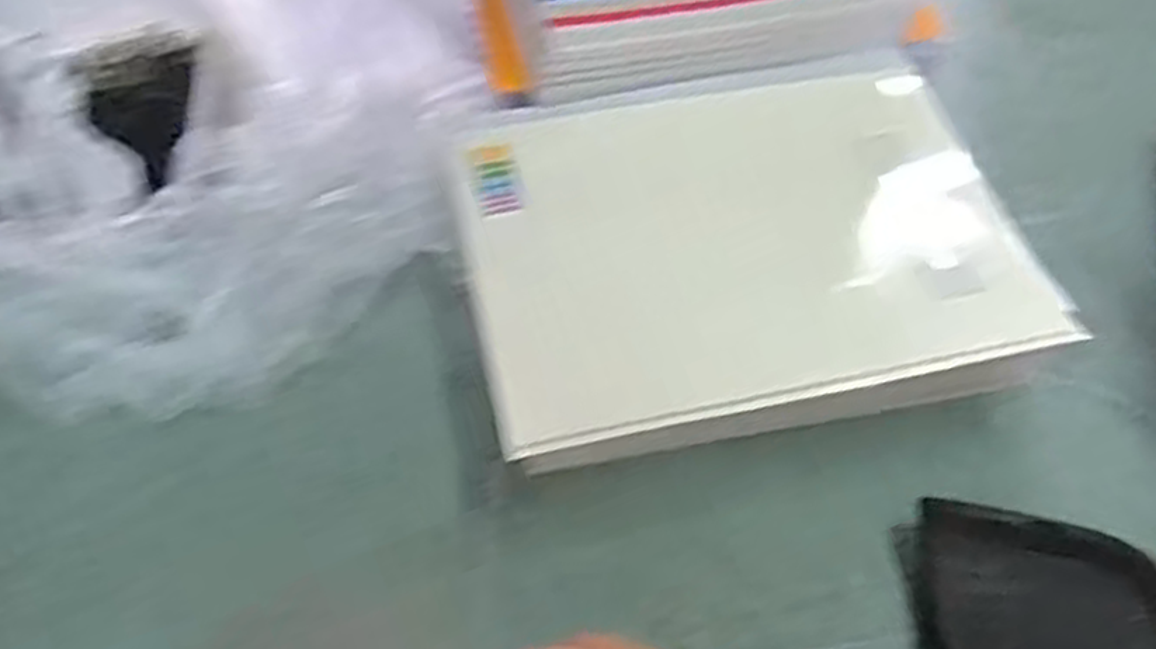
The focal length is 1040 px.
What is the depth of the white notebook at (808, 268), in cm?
48.3
